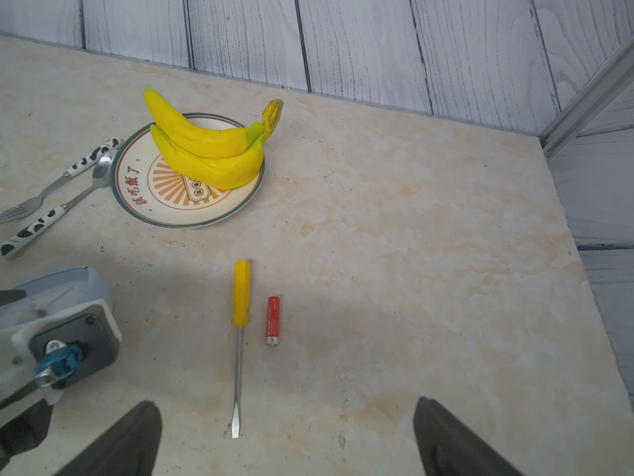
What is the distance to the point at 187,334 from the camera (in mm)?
254

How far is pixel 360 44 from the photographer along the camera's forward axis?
46.1cm

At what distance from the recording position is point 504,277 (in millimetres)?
349

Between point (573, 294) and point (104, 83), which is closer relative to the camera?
point (573, 294)

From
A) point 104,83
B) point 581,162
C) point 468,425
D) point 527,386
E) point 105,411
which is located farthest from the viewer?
point 581,162

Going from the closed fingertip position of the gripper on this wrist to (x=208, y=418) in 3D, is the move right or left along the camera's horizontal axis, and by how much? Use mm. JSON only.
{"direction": "left", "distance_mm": 89}

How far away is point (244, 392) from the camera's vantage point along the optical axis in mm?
238

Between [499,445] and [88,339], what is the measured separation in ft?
1.12

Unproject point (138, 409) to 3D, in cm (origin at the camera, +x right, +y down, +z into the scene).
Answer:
(-5.7, 5.1, 7.7)

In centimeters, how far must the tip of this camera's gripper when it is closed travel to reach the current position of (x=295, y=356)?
18.0

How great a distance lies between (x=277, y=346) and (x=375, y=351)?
0.10 metres

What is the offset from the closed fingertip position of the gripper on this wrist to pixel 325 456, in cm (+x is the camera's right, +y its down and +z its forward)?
(1.6, 12.2, 13.3)

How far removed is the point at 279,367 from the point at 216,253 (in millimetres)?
141

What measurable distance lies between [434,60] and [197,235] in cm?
44.9

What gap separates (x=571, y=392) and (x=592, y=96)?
0.41 metres

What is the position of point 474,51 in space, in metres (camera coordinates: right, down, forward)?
(0.238, -0.264, 0.453)

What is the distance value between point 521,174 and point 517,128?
105 mm

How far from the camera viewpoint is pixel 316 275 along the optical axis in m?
0.31

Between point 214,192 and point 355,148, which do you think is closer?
point 214,192

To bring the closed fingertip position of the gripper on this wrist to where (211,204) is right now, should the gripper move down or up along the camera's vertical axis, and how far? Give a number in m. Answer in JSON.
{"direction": "up", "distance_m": 0.094}

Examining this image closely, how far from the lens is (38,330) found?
0.13m

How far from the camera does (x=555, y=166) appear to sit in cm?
48.5

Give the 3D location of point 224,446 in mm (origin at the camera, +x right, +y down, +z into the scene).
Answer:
(-81, 168, 215)

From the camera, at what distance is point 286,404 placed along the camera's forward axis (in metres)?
0.24

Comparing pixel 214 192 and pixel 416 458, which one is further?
pixel 214 192

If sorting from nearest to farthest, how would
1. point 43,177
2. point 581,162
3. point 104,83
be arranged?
point 43,177 < point 104,83 < point 581,162

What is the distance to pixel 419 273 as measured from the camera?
1.093ft
